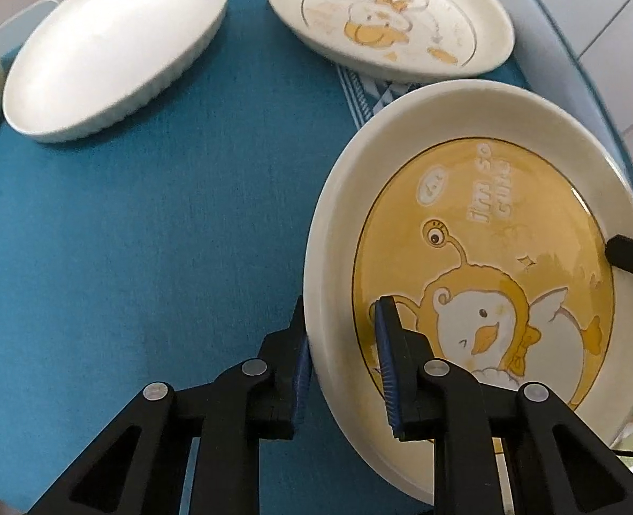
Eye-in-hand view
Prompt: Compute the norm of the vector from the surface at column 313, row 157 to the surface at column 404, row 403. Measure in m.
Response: 0.145

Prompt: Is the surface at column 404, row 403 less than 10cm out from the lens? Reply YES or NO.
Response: YES

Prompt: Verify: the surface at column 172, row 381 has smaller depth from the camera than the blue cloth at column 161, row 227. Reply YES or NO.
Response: YES

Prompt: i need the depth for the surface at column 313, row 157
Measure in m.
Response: 0.180

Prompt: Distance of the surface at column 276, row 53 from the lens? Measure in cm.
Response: 19.8

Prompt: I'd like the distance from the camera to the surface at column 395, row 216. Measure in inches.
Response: 5.3

